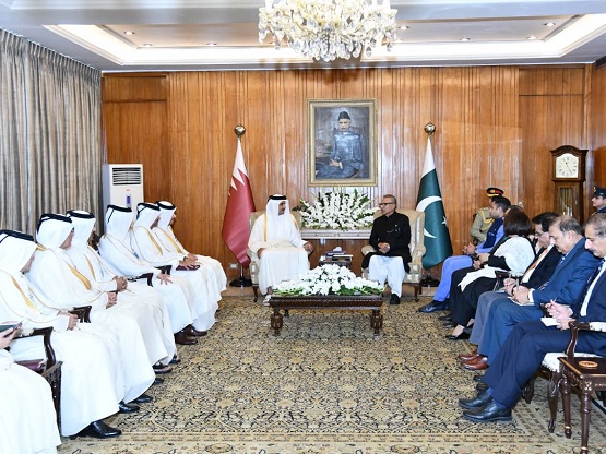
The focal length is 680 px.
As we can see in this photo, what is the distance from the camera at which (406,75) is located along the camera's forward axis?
1130 centimetres

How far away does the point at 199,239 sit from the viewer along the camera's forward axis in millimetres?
11715

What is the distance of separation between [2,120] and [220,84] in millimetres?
4238

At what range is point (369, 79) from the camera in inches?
446

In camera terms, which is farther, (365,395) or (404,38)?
(404,38)

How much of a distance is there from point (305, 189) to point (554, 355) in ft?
23.5

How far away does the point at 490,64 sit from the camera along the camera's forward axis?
1114cm

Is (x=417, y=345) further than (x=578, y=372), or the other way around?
(x=417, y=345)

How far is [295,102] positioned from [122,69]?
2.88 metres

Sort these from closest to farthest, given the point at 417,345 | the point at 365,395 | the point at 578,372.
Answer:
the point at 578,372, the point at 365,395, the point at 417,345

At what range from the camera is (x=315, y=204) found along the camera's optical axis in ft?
37.1

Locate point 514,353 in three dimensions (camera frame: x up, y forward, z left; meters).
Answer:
(-0.91, 4.88, -1.53)

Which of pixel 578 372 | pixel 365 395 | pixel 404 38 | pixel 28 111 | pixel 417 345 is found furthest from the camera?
pixel 404 38

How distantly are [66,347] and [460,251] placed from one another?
26.1ft

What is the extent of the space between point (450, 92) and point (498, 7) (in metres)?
4.15

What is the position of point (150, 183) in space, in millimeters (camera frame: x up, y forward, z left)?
(753, 11860, 2668)

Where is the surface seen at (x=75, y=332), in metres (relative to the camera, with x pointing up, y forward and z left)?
(-0.77, 4.98, 1.66)

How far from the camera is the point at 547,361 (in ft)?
15.8

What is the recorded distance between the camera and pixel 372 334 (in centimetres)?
772

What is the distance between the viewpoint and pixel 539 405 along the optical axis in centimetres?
539

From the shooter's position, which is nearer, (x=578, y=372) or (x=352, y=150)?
(x=578, y=372)

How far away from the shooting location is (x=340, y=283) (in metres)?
7.58

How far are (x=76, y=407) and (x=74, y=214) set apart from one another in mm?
1826
